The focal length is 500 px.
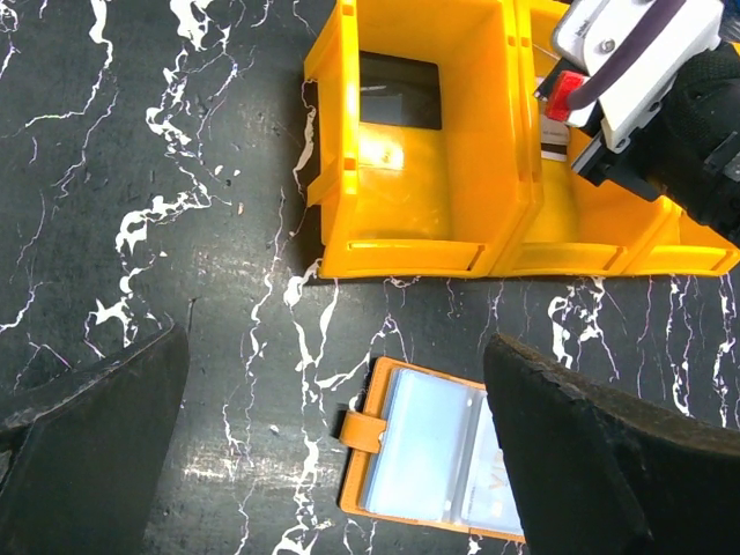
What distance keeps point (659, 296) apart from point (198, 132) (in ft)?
1.34

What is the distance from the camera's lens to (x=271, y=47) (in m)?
0.34

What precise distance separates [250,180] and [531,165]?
6.99 inches

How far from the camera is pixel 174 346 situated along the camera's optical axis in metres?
0.14

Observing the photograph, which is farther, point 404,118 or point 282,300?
point 404,118

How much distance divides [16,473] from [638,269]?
420mm

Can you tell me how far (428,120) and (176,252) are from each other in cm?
20.7

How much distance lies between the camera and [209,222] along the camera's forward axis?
1.027 ft

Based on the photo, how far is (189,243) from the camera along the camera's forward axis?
0.31 metres

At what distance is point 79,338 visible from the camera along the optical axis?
278mm

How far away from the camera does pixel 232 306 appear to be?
313 millimetres

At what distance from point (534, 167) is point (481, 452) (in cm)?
19.8

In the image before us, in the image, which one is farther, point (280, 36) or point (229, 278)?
point (280, 36)

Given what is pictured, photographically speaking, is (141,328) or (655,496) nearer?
(655,496)

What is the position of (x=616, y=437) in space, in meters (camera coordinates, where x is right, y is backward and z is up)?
(0.039, -0.080, -0.025)

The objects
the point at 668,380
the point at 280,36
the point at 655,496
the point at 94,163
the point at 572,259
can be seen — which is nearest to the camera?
the point at 655,496

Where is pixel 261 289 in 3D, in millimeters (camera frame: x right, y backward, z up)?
(-70, -321, -8)

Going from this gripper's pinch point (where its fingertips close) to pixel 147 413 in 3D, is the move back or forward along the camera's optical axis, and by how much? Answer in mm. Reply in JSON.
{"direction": "back", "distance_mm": 33}

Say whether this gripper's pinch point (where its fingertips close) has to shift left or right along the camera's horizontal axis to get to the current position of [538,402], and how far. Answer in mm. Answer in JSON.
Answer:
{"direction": "right", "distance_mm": 47}

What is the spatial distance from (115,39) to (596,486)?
34.6cm

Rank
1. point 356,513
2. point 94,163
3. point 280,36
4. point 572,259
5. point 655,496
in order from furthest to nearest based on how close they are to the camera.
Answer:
point 572,259
point 280,36
point 356,513
point 94,163
point 655,496

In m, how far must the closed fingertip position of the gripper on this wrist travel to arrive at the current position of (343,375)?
0.19

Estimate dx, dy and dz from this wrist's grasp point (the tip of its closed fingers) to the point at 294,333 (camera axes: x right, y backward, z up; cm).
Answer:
(-3.9, -17.7, -1.8)

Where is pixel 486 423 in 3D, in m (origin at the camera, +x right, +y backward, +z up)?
(0.083, -0.363, -0.105)

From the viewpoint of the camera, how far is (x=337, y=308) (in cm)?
33.9

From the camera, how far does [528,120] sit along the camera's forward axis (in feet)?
1.03

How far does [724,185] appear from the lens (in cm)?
23.2
